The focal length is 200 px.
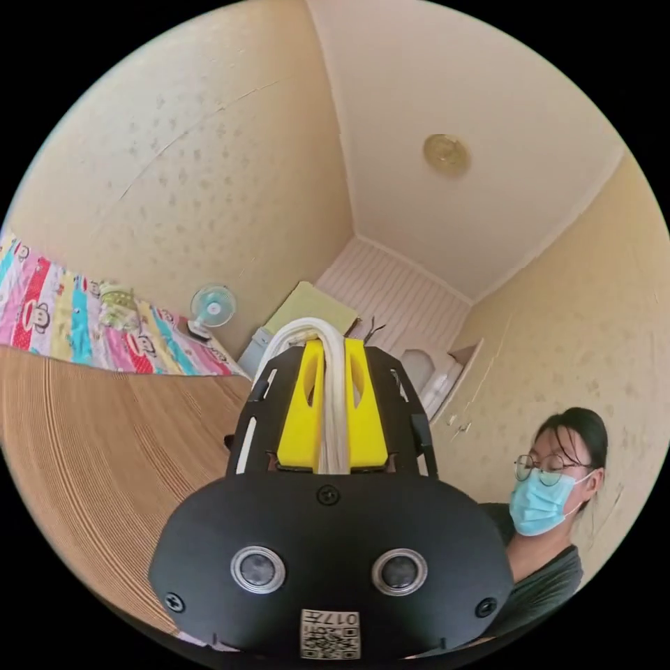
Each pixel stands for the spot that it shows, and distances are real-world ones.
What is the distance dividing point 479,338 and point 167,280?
11.167 feet

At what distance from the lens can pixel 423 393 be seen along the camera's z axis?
2873 mm

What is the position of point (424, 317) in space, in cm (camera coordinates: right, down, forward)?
(148.3, -42.0, 319.2)

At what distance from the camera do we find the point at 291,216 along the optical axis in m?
2.035

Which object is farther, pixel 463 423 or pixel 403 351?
pixel 403 351

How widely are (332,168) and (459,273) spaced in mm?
2514

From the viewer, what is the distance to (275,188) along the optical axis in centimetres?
158.5

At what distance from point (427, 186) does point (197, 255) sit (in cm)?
261.6

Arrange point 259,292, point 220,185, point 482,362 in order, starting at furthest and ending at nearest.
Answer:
point 259,292, point 482,362, point 220,185

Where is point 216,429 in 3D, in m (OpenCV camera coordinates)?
(-0.606, 0.436, 0.809)

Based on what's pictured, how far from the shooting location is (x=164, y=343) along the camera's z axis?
3.330 ft

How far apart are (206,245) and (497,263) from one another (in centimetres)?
349.1

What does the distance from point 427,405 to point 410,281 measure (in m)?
2.153

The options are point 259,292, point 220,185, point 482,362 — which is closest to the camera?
point 220,185

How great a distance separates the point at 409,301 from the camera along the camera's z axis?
3.271 m

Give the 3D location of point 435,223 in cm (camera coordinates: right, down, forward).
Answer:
(134.0, -163.5, 225.4)

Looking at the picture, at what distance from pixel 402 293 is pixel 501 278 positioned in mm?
1686

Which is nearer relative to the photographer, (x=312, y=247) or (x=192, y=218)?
(x=192, y=218)

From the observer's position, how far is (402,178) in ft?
6.098

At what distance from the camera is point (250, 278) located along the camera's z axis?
2168mm

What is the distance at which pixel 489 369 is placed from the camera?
1501 millimetres

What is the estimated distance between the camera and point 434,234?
8.030 feet

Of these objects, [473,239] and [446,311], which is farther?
[446,311]
